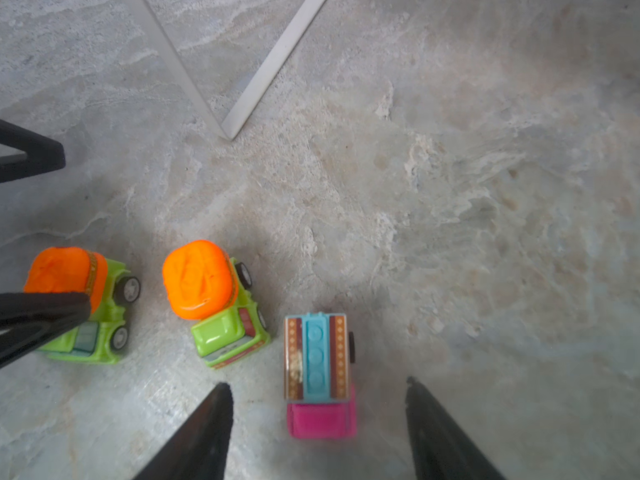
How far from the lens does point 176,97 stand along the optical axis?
18.0 cm

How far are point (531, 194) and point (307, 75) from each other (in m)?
0.15

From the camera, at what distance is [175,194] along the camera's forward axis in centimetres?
16.3

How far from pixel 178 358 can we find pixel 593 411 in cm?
19.2

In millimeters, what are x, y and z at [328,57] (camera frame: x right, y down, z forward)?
(5, -111, 181)

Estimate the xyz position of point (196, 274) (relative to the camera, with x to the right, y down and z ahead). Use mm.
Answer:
(-49, 13, 112)

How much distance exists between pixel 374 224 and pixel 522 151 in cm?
9.2

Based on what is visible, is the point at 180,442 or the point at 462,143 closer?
the point at 180,442

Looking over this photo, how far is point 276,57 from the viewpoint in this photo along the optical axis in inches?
7.13

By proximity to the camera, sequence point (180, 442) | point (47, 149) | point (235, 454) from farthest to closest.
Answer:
1. point (47, 149)
2. point (235, 454)
3. point (180, 442)

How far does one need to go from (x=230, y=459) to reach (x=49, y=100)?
0.24 meters

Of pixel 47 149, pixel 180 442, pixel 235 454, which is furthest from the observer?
pixel 47 149

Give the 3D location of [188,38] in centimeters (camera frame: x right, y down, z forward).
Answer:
(-9.0, -13.0, 19.2)

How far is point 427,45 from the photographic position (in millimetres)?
178

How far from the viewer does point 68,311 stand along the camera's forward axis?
0.11 metres

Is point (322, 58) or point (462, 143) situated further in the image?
point (322, 58)

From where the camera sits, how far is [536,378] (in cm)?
12.8

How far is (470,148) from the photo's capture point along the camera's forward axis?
15.8 cm

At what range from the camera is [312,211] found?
155 mm

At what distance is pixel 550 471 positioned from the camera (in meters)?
0.12

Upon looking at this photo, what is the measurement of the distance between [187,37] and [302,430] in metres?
0.23

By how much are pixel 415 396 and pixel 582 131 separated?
0.17m
